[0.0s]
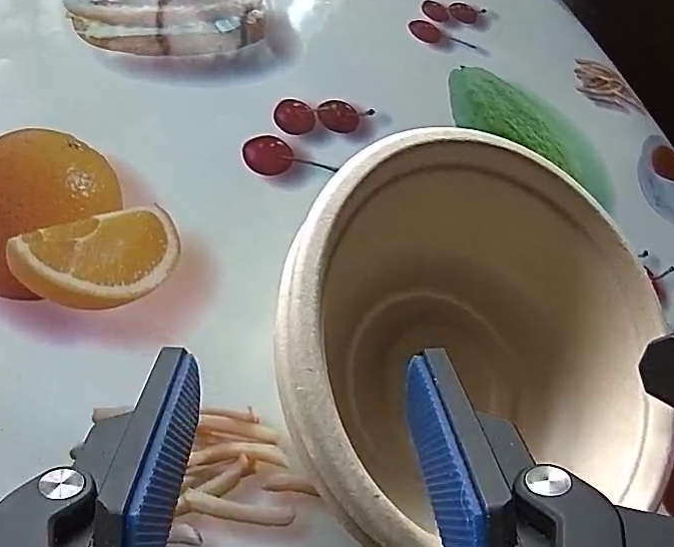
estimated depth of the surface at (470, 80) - 30.6 centimetres
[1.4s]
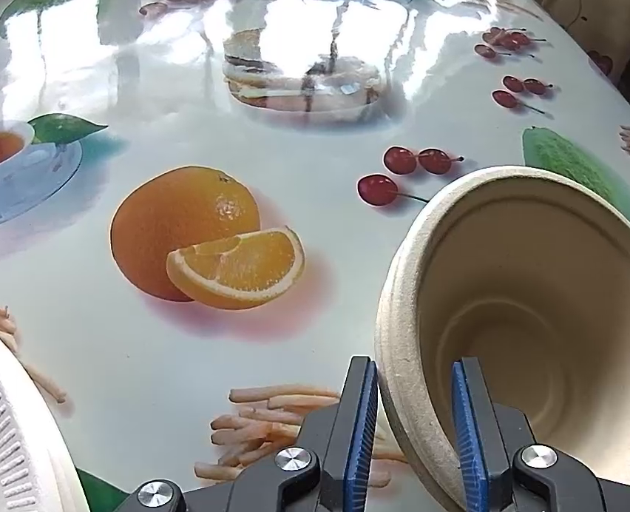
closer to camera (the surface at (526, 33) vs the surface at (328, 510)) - the surface at (328, 510)
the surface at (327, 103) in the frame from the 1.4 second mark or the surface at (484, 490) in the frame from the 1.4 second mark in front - the surface at (484, 490) in the frame from the 1.4 second mark
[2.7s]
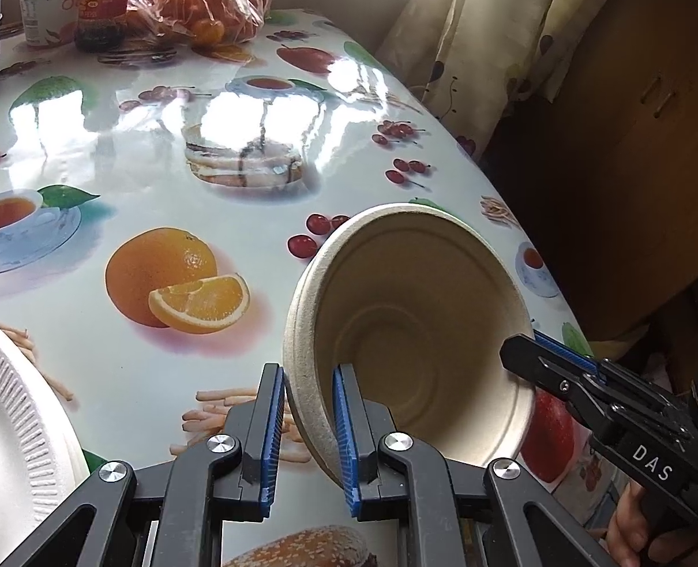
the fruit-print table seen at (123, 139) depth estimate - 21.1 centimetres
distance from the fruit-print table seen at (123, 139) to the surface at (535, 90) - 103.0 centimetres
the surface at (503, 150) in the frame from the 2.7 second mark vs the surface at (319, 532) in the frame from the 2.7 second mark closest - the surface at (319, 532) in the frame from the 2.7 second mark
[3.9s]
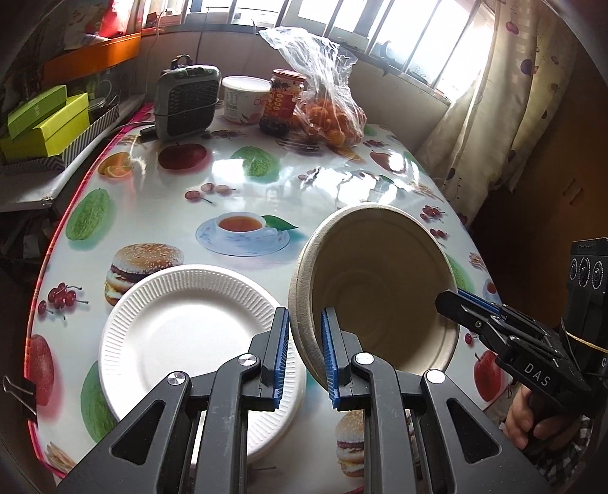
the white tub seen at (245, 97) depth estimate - 37.3 centimetres
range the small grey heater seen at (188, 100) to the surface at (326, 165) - 27.4 centimetres
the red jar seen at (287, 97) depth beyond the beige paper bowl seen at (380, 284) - 18.0 centimetres
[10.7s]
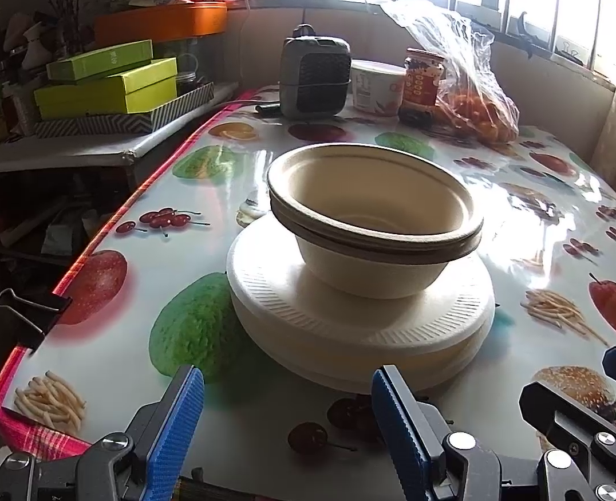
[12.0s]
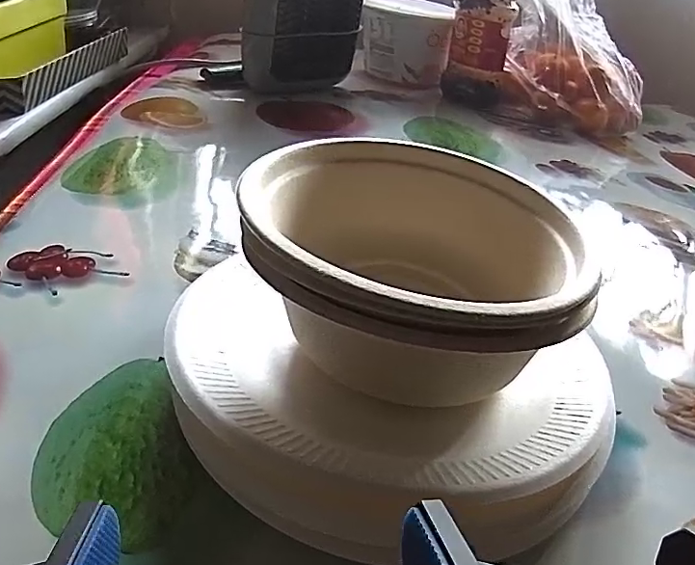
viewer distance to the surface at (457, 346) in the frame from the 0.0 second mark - 20.1 centimetres
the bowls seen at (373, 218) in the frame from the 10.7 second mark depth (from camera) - 25.7 centimetres
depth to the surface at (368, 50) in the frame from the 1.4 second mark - 27.6 centimetres
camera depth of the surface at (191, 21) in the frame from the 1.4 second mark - 25.7 centimetres
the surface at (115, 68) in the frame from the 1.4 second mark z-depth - 22.6 centimetres
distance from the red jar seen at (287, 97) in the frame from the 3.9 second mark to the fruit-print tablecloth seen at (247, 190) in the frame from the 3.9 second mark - 21.3 centimetres
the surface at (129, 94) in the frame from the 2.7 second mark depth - 23.8 centimetres
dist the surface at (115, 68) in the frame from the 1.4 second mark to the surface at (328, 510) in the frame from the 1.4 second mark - 24.4 centimetres
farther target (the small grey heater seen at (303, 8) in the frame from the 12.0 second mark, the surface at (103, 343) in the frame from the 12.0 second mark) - the small grey heater seen at (303, 8) in the frame from the 12.0 second mark
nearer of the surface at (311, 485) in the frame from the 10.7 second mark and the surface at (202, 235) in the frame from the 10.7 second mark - the surface at (311, 485) in the frame from the 10.7 second mark
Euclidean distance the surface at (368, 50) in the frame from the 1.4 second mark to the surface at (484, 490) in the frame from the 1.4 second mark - 27.2 centimetres
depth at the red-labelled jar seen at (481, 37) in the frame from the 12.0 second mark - 54.7 centimetres
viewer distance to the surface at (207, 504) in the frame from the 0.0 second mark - 16.4 centimetres
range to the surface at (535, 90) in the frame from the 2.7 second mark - 80.9 centimetres
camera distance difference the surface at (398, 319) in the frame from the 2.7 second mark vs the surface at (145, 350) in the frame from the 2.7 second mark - 3.2 centimetres
